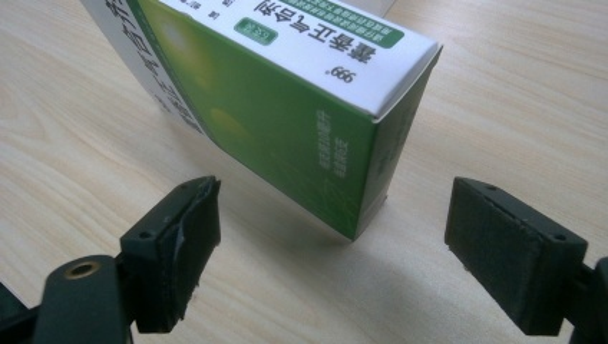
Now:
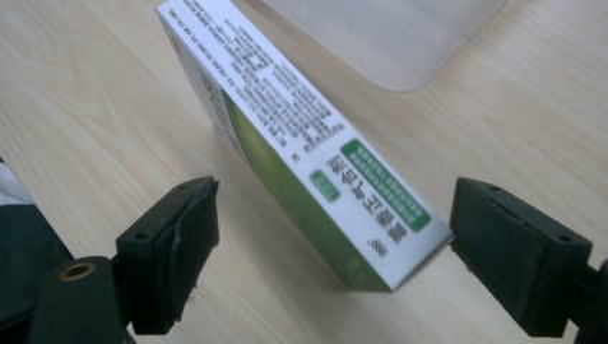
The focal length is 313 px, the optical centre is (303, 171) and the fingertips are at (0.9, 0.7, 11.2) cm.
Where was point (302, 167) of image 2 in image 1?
[224, 21]
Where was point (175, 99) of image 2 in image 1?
[115, 94]
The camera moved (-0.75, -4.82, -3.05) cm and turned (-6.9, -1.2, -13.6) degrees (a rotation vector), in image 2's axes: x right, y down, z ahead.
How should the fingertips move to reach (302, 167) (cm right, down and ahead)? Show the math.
Match in image 1: (224, 21)
Lens distortion: small
Without the rotation = (224, 21) rotated by (6.9, 1.2, 13.6) degrees = (270, -42)
Parallax in y = -42 - 167 = -209 px
Pixels from centre = -42 - 171 = -213 px
Depth = (focal length * move down - pixels from centre * move ahead) / parallax = (313 * (-4.82) - (-213) * (-3.05)) / (-209) = (-1508.66 - 649.65) / (-209) = -2158.31 / (-209) = 10.3 cm
Right of the camera = (x - centre x) * depth / focal length = (302 - 303) * 10.3 / 313 = 0.0 cm
Down from the camera = (y - centre y) * depth / focal length = (167 - 171) * 10.3 / 313 = -0.1 cm
From the fingertips = (right, down, depth) - fingertips = (0.0, -0.1, 10.3) - (0.9, 0.7, 11.2) = (-0.9, -0.8, -0.9) cm
Between the fingers? maybe
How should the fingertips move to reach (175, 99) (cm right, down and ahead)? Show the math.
Match in image 1: (115, 94)
Lens distortion: small
Without the rotation = (115, 94) rotated by (6.9, 1.2, 13.6) degrees = (144, 11)
Parallax in y = 11 - 99 = -88 px
Pixels from centre = 11 - 171 = -160 px
Depth = (focal length * move down - pixels from centre * move ahead) / parallax = (313 * (-4.82) - (-160) * (-3.05)) / (-88) = (-1508.66 - 488) / (-88) = -1996.66 / (-88) = 22.7 cm
Right of the camera = (x - centre x) * depth / focal length = (175 - 303) * 22.7 / 313 = -9.3 cm
Down from the camera = (y - centre y) * depth / focal length = (99 - 171) * 22.7 / 313 = -5.2 cm
From the fingertips = (right, down, depth) - fingertips = (-9.3, -5.2, 22.7) - (0.9, 0.7, 11.2) = (-10.2, -5.9, 11.5) cm
Between the fingers? no
